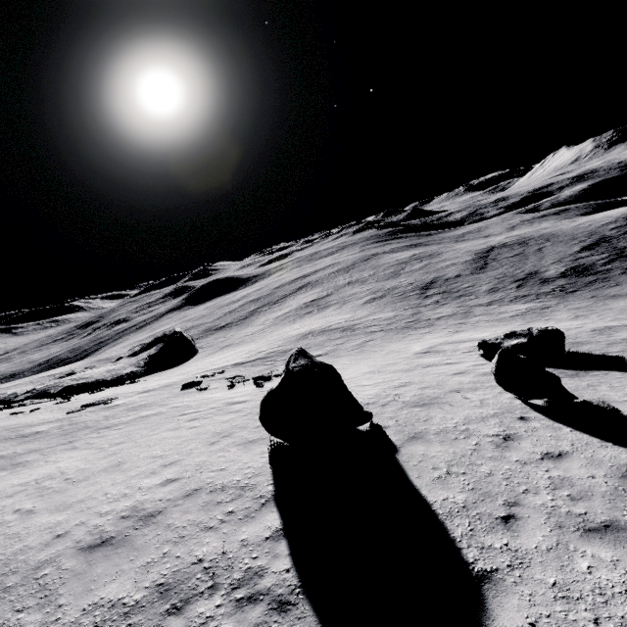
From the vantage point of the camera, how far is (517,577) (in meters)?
4.37

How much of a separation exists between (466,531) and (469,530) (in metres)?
0.06

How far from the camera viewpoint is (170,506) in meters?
7.30

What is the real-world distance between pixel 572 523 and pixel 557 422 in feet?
12.5

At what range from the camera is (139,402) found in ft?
62.6

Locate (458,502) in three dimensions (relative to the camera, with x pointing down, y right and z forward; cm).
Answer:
(354, 273, 588)

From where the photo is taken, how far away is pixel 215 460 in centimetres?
899

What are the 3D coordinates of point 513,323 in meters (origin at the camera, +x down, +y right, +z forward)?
(0.77, 14.98, 23.44)

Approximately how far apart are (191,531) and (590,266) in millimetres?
42617

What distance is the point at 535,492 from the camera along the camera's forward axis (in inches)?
229

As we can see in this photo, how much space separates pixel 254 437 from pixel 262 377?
357 inches

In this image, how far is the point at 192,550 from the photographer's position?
233 inches

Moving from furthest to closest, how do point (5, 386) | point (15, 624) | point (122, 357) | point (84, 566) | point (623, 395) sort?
1. point (5, 386)
2. point (122, 357)
3. point (623, 395)
4. point (84, 566)
5. point (15, 624)

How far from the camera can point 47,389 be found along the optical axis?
37375 millimetres

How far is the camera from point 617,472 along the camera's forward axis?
19.6 ft

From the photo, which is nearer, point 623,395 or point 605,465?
point 605,465

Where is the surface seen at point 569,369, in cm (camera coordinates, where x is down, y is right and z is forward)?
(225, 1021, 1250)

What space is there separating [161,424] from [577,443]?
45.8ft

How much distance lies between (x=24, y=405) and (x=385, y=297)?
1603 inches

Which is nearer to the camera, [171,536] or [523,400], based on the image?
[171,536]

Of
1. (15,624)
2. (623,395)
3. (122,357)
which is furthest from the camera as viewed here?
(122,357)

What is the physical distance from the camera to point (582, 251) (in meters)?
38.3

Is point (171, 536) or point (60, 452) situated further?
point (60, 452)
